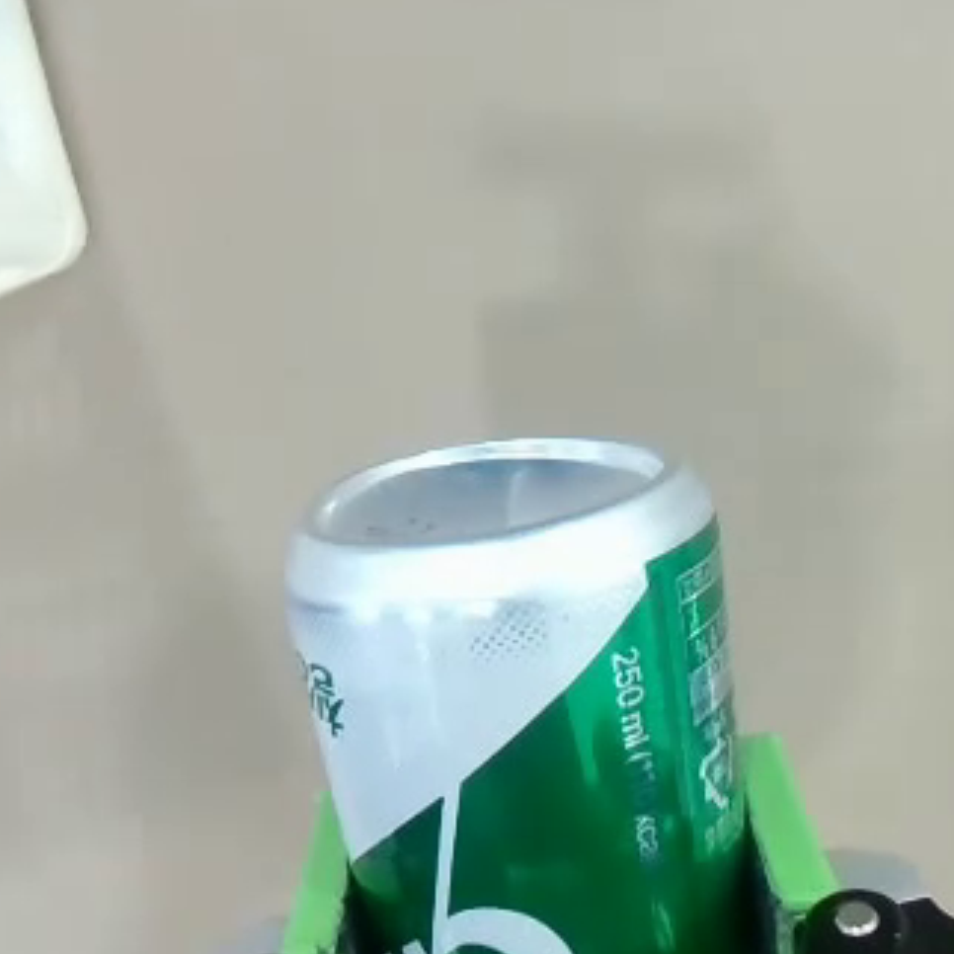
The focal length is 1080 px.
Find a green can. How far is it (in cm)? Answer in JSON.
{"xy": [505, 602], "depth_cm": 10.6}
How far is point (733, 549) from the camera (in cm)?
35.7
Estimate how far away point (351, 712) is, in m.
0.115
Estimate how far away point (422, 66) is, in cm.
32.4
